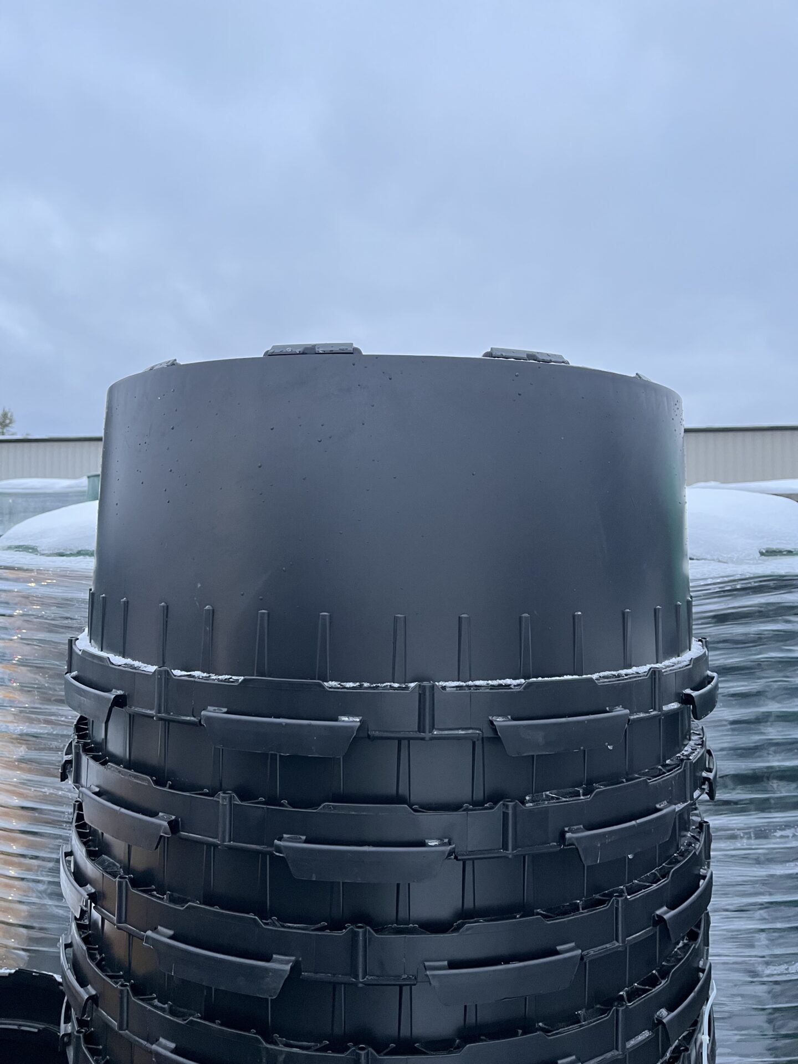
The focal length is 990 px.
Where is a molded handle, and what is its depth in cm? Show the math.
Pixel: (362, 861)
Opposite edges: (275, 850), (440, 863)
Size in pixels = √((440 - 275)² + (863 - 850)²) = 166 px
Physical size ≈ 16.0 cm
Distance = focal length · physical size / size in pixels = 990 · 16.0 / 166 = 95.4 cm
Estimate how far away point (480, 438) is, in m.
1.009
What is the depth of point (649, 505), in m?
1.114
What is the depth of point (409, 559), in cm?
98.3
